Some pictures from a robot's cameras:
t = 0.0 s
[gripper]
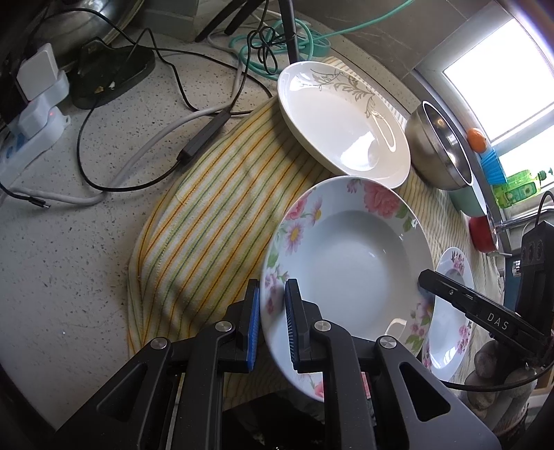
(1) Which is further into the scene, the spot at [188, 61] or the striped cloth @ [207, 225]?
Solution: The spot at [188, 61]
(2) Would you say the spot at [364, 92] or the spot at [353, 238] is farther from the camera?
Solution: The spot at [364, 92]
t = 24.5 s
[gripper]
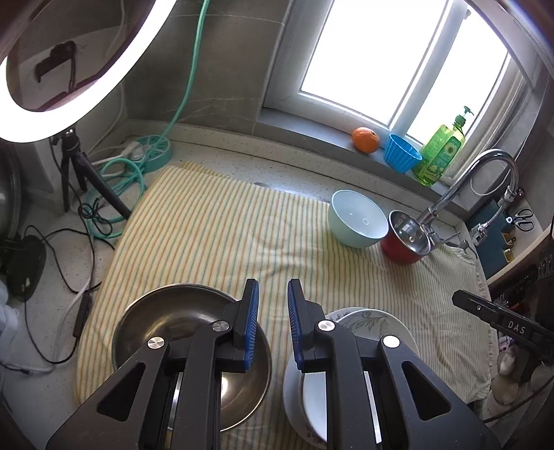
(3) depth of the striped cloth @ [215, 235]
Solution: 11.8 inches
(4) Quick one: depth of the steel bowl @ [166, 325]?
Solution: 6.6 inches
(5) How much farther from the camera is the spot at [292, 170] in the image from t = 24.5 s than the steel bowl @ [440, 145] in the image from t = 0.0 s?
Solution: 12.2 inches
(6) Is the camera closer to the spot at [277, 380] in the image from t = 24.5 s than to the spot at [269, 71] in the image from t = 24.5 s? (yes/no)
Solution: Yes
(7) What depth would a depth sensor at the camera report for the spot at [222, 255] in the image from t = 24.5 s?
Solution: 11.2 inches
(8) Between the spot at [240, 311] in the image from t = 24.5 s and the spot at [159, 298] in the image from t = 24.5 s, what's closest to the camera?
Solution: The spot at [240, 311] in the image from t = 24.5 s
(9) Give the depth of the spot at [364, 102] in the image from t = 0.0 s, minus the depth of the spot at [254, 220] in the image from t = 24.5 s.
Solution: -3.9 inches
